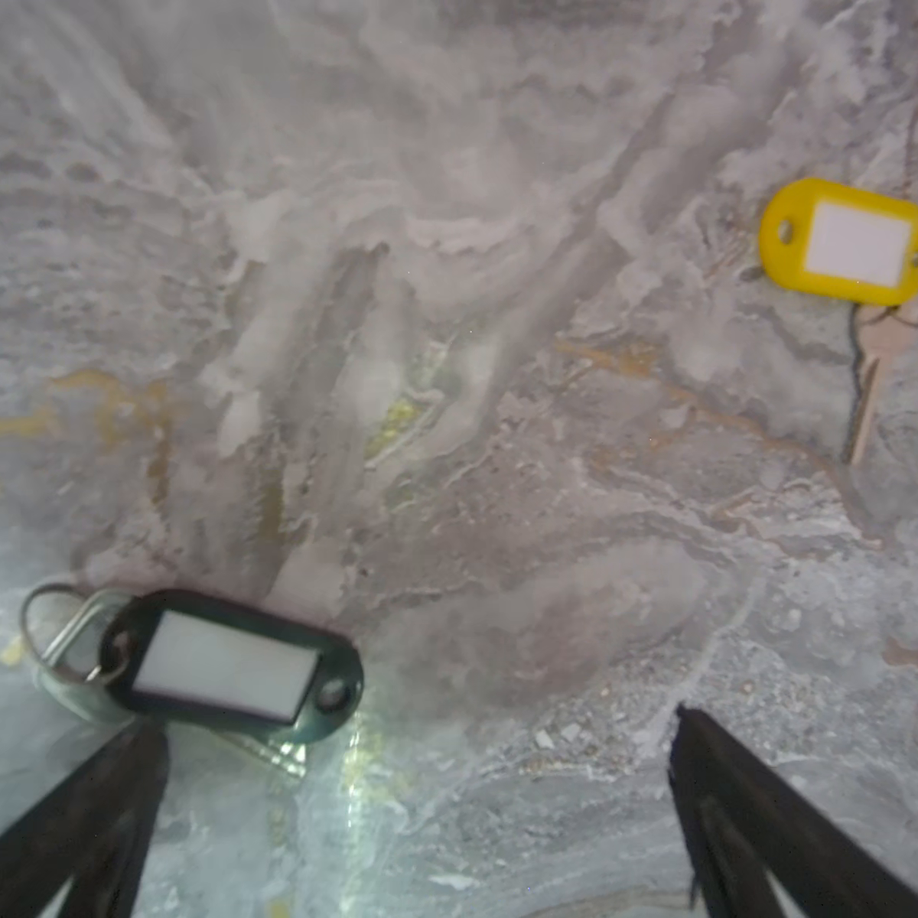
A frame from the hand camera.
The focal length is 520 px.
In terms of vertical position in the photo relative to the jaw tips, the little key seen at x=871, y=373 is further up.
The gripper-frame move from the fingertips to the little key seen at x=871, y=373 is 11.6 centimeters right, 4.5 centimeters up and 6.1 centimeters forward.
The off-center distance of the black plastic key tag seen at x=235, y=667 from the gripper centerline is 3.3 centimeters left.
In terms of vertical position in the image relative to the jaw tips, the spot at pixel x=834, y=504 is further up.
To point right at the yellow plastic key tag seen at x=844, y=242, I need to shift 9.8 centimeters right and 7.4 centimeters up.
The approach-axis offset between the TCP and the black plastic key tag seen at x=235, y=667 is 0.8 centimeters.
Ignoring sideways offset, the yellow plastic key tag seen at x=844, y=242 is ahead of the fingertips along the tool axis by 6.0 centimeters.
